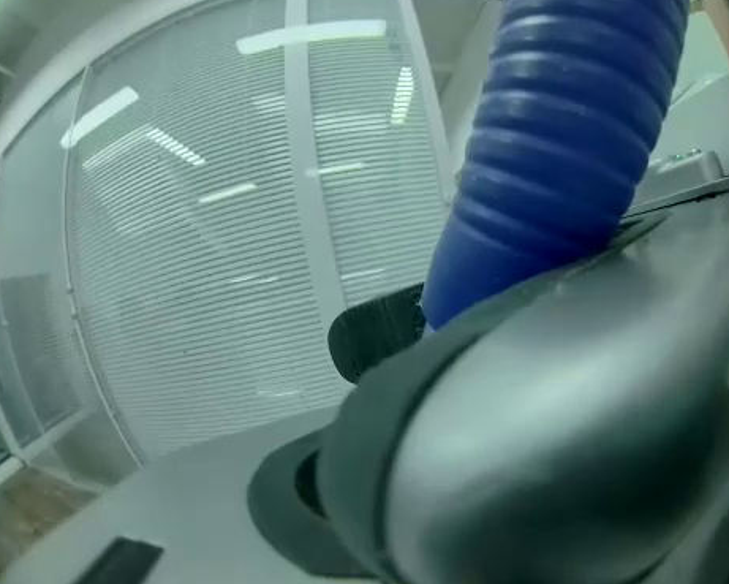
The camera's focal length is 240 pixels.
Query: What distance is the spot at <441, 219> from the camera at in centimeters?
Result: 75.3 cm
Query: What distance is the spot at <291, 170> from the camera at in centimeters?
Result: 73.4 cm
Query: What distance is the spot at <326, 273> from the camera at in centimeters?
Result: 77.3 cm
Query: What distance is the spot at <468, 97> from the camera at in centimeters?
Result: 240.0 cm
